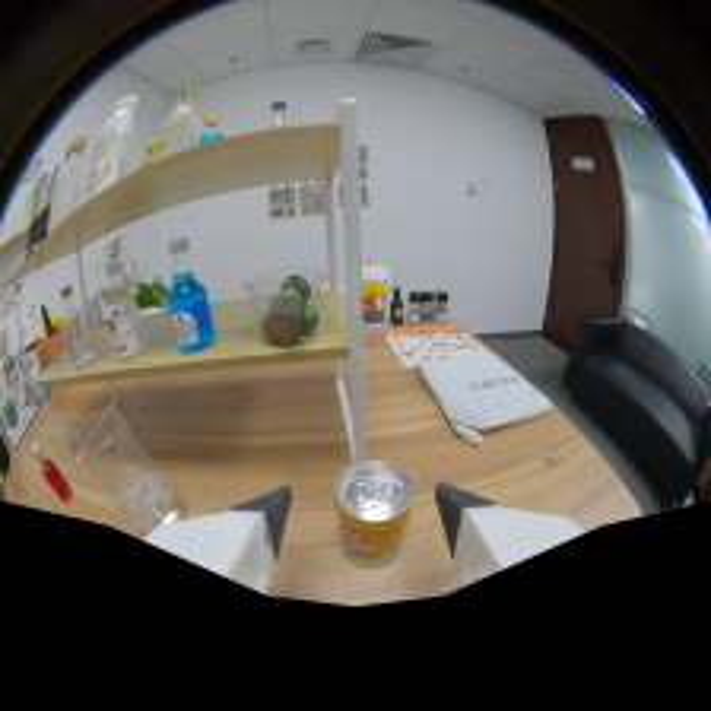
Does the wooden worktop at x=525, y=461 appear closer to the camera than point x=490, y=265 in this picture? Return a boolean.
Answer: true
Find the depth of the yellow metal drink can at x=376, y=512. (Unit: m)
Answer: 0.152 meters
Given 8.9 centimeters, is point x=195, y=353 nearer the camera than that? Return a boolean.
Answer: false
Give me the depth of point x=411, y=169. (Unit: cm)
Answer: 169.0 centimeters
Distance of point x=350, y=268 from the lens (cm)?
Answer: 18.5 centimeters
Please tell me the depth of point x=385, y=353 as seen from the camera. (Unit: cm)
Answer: 56.4 centimeters
